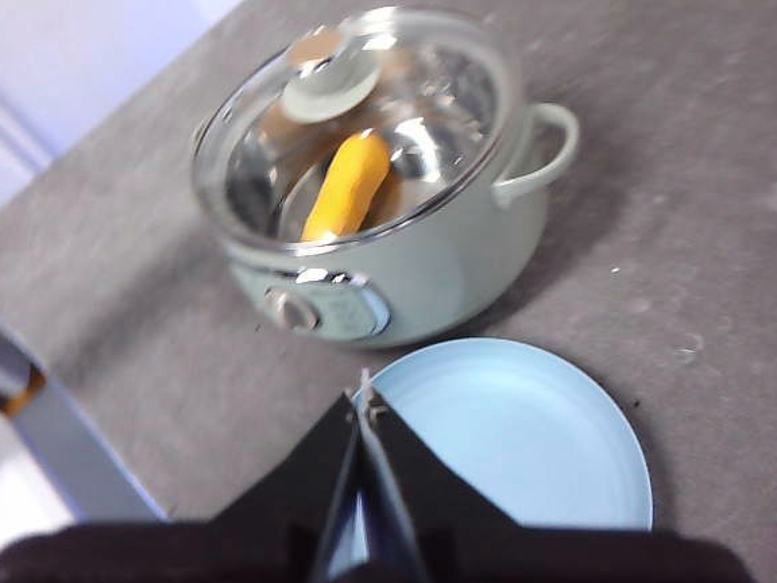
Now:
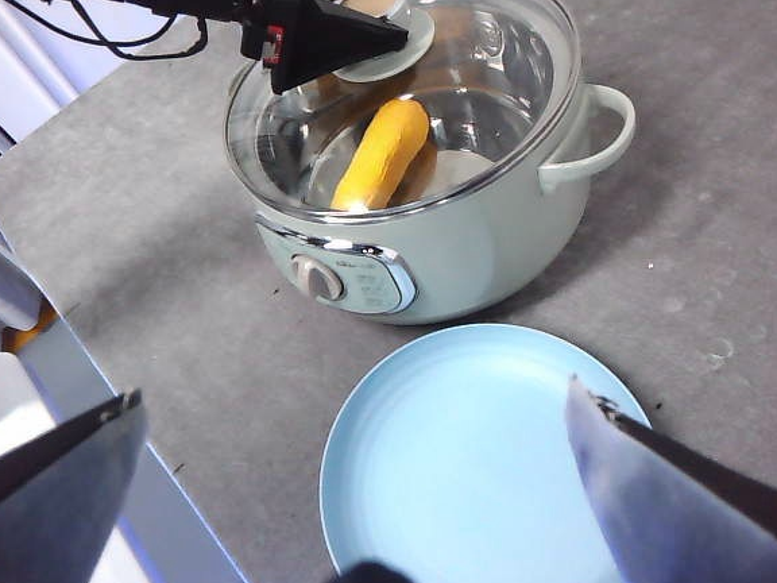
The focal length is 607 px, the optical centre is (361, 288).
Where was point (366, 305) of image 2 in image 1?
[343, 332]
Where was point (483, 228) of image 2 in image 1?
[447, 246]
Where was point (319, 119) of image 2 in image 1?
[285, 162]
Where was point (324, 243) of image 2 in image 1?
[296, 275]
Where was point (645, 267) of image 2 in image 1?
[610, 272]
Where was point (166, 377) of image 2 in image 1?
[154, 424]
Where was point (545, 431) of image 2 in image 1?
[529, 438]
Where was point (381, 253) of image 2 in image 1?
[351, 279]
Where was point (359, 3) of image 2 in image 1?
[304, 49]
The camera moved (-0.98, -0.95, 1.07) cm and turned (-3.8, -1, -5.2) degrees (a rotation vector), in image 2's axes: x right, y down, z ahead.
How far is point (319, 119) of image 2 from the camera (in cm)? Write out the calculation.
Same point in image 1: (285, 162)
Lens distortion: small
Without the rotation = (285, 162) rotated by (3.8, 1, 5.2) degrees = (308, 114)
Shift in x = 308 − 319 = -11 px
Pixels from centre = 308 − 361 = -53 px
Depth = (focal length × move right − pixels from centre × move ahead) ÷ shift = (607 × (-0.98) − (-53) × 1.07) ÷ (-11) = (-594.86 − (-56.71)) ÷ (-11) = -538.15 ÷ (-11) = 48.9 cm
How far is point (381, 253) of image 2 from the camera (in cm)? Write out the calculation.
Same point in image 1: (351, 279)
Lens distortion: small
Without the rotation = (351, 279) rotated by (3.8, 1, 5.2) degrees = (364, 238)
Shift in x = 364 − 381 = -17 px
Pixels from centre = 364 − 361 = 3 px
Depth = (focal length × move right − pixels from centre × move ahead) ÷ shift = (607 × (-0.98) − 3 × 1.07) ÷ (-17) = (-594.86 − 3.21) ÷ (-17) = -598.07 ÷ (-17) = 35.2 cm
